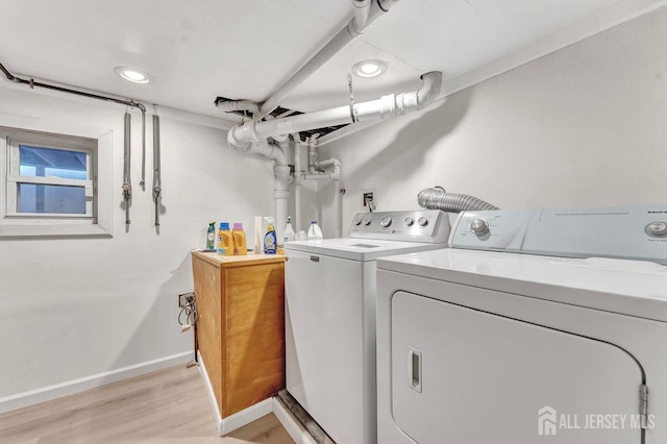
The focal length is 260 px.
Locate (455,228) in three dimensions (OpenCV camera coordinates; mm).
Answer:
(623, 34, 1347)

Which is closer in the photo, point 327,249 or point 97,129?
point 327,249

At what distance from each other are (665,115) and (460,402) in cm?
144

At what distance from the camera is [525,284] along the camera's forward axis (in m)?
0.63

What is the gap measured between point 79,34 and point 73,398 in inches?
91.8

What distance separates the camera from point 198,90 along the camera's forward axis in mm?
1984

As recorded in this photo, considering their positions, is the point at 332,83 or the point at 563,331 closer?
the point at 563,331

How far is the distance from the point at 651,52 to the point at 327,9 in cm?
141

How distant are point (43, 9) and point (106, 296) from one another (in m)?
1.80

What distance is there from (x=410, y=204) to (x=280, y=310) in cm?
123

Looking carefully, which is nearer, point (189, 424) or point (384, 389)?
point (384, 389)

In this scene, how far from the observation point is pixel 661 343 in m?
0.47

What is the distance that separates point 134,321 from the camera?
213 centimetres

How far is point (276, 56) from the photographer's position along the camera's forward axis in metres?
1.58

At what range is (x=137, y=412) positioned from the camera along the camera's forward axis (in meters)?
1.72

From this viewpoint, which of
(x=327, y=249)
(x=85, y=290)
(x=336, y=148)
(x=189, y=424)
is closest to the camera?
(x=327, y=249)

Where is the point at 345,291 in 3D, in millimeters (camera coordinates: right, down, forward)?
(53, 306, 1167)

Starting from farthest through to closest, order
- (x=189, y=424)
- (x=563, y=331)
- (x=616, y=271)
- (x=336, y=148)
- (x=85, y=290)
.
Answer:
(x=336, y=148)
(x=85, y=290)
(x=189, y=424)
(x=616, y=271)
(x=563, y=331)

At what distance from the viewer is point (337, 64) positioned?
64.5 inches

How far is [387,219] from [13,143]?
2628 mm

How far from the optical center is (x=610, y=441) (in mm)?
519

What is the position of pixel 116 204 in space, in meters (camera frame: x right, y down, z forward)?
(-1.71, -0.13, 2.08)

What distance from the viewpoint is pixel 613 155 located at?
122 centimetres
